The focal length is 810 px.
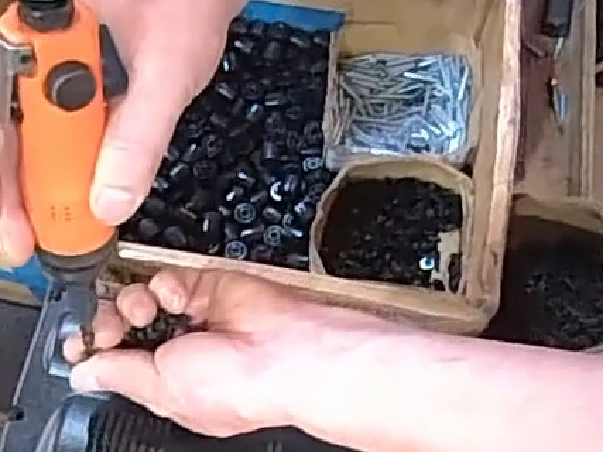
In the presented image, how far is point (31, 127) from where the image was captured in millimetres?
318

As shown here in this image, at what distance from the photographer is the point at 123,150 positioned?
0.33 metres

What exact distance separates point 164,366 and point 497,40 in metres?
0.47

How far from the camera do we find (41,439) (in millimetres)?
490

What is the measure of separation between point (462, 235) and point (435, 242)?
3.1 cm

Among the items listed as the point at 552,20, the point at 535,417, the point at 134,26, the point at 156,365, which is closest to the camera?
the point at 134,26

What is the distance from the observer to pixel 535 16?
3.206ft

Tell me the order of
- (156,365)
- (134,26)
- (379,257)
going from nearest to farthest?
(134,26), (156,365), (379,257)

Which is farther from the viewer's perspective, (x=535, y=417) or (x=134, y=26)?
(x=535, y=417)

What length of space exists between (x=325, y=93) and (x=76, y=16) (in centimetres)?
51.4

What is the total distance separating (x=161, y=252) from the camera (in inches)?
23.83

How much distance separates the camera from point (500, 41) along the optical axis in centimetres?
74.3

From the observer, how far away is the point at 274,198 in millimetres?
804

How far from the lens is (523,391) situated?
0.40 meters

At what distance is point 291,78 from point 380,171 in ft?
0.49

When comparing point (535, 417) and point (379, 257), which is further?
point (379, 257)

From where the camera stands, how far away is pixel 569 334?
78.0 centimetres

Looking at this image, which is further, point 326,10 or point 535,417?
point 326,10

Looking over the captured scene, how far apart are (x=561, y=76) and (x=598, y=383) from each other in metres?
0.63

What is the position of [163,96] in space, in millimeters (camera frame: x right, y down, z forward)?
(-58, -54, 337)

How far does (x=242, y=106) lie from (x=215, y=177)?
8.0 centimetres

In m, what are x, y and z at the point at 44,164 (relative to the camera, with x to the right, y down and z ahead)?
(-0.106, -0.025, 0.329)

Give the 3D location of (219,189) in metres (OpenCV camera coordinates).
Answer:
(-0.082, -0.036, 0.810)
